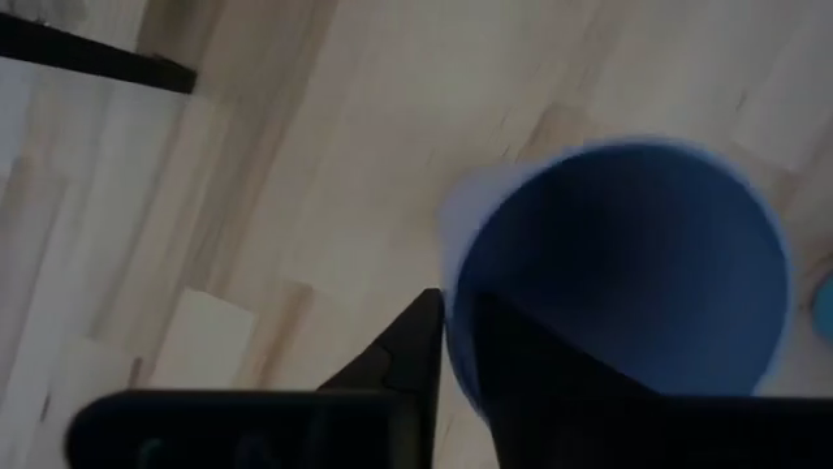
**In which lateral direction, left or right, does the blue cup at (x=620, y=236) sit relative to the gripper?**
right

**tcp to the thin black metal bar at (x=33, y=43) along the approach axis, how far
Use metres. Digits only.**
0.028

**left or right of the gripper, the thin black metal bar at (x=33, y=43)?**
left

**How far forward along the gripper's axis does the blue cup at (x=620, y=236) sit relative to the gripper's fingertips (metres)? Digits only.**
0.049

**how much up/down does the arm need to go, in the end effector's frame, to face the thin black metal bar at (x=33, y=43) straight on
Use metres.**
up 0.066

